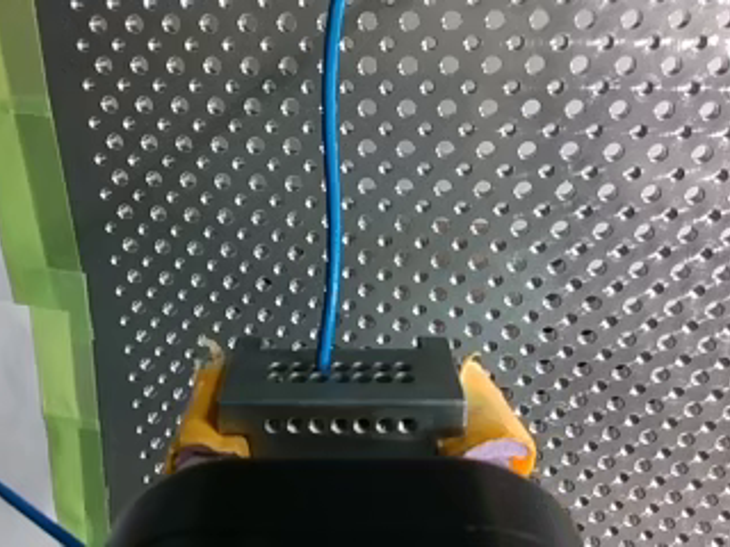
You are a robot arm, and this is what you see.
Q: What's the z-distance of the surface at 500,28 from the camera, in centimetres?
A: About 32.9 centimetres
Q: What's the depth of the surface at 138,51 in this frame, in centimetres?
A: About 35.5 centimetres
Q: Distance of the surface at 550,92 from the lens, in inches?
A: About 13.3 inches
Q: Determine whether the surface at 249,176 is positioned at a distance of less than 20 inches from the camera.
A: Yes
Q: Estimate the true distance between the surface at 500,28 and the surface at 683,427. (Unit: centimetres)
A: About 23.9 centimetres
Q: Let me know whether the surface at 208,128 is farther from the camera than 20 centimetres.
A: Yes
